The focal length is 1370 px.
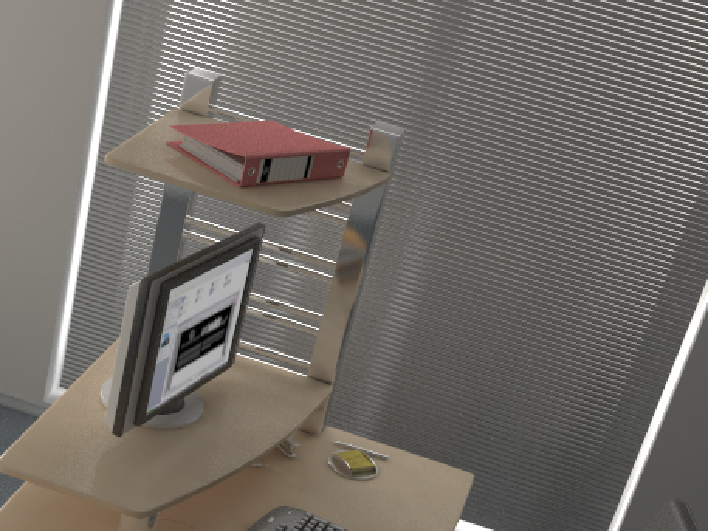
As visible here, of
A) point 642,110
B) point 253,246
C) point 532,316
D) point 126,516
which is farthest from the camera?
point 532,316

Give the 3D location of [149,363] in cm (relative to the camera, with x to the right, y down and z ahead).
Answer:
(-44, 21, 293)

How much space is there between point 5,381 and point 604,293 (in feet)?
6.81

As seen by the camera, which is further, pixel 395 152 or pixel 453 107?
pixel 453 107

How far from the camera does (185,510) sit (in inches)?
123

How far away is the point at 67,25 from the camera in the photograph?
4290 millimetres

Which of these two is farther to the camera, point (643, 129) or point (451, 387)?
point (451, 387)

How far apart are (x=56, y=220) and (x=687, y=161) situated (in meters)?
2.00

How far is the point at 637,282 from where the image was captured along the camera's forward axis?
424cm

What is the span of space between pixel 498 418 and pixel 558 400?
0.21 meters

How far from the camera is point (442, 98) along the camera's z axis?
4185mm

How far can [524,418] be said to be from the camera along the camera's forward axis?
4461mm

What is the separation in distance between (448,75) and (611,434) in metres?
1.26

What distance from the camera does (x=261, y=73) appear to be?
4.28 meters

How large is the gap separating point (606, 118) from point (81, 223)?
5.74 feet

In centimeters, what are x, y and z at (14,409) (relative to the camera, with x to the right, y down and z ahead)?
(-119, 50, 475)

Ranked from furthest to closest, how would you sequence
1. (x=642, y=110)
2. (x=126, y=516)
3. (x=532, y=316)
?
(x=532, y=316) > (x=642, y=110) > (x=126, y=516)

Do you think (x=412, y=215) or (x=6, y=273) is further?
(x=6, y=273)

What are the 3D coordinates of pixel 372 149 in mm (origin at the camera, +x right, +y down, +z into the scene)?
(43, -274, 3310)

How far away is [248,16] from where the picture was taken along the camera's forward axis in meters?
4.23

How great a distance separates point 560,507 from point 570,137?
1.24 meters

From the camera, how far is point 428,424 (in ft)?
14.9

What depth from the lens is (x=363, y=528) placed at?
127 inches
